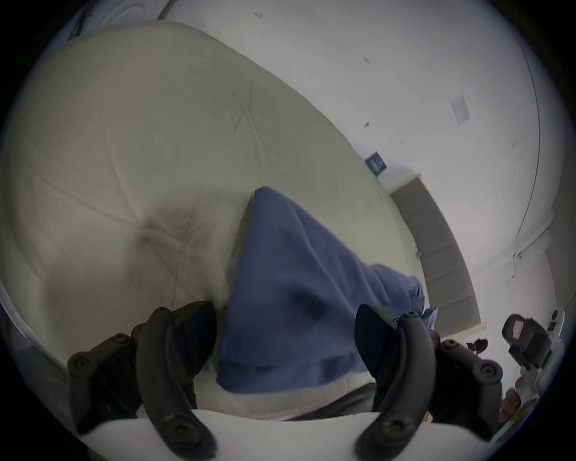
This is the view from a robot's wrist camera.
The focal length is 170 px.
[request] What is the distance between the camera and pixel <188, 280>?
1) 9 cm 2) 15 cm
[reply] 1)
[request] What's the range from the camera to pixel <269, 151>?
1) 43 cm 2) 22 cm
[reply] 2)
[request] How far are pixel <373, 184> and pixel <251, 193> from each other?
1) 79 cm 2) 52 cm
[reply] 1)
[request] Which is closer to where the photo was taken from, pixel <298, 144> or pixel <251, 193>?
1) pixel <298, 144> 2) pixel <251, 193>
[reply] 2)
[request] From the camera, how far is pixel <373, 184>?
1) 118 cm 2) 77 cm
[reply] 2)
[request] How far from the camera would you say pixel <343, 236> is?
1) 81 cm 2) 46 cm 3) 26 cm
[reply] 3)
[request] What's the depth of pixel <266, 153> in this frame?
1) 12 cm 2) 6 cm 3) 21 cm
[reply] 3)
